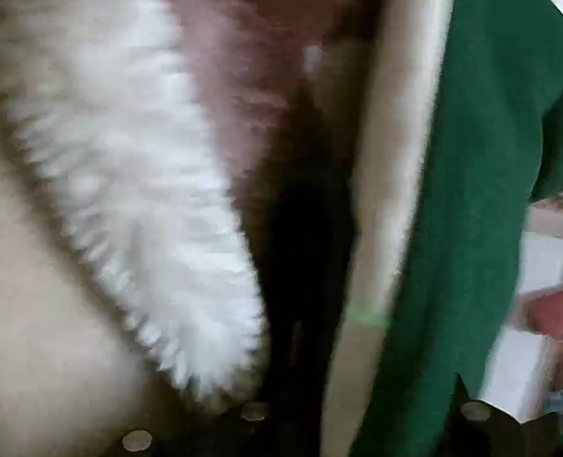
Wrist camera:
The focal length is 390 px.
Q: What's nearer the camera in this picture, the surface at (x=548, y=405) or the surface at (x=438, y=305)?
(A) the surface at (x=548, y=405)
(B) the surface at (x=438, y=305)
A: B
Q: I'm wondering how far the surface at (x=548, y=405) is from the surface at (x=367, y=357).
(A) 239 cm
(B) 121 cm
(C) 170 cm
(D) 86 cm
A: C
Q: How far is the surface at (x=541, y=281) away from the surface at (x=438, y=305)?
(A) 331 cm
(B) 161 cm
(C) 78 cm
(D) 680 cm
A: B
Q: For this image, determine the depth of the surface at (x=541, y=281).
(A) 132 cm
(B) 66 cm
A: A
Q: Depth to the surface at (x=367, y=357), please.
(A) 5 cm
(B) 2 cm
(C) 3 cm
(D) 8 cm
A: D
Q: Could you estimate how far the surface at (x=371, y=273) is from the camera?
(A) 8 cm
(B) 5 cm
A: A
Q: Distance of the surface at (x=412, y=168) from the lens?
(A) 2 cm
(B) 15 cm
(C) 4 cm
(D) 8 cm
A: D
